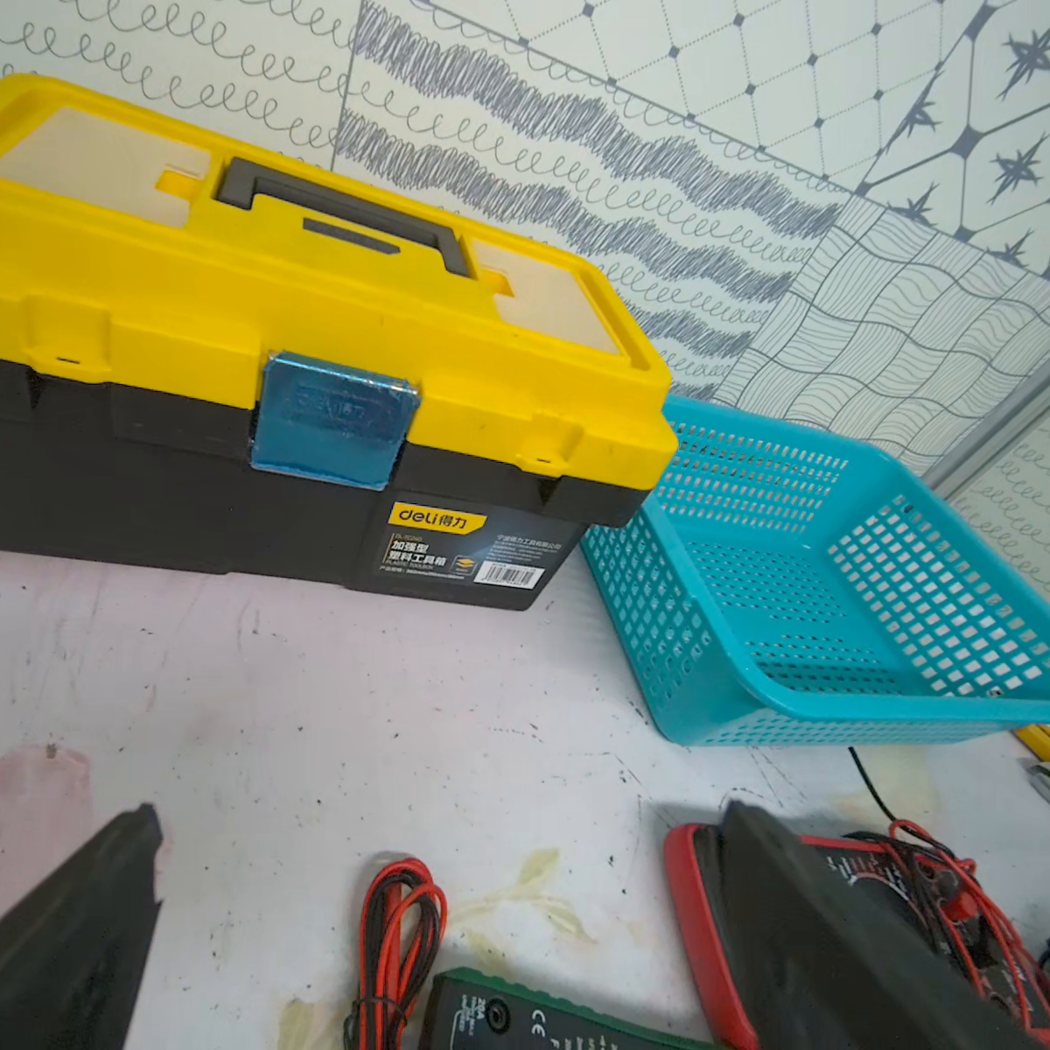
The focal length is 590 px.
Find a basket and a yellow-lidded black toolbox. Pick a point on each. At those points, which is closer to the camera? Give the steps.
Basket: at (815, 610), depth ≈ 51.6 cm
Yellow-lidded black toolbox: at (227, 362), depth ≈ 23.4 cm
Comparison: 23.4 < 51.6
Closer to the camera: yellow-lidded black toolbox
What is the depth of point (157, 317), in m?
0.226
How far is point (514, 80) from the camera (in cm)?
39.9
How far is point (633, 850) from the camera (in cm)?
31.5
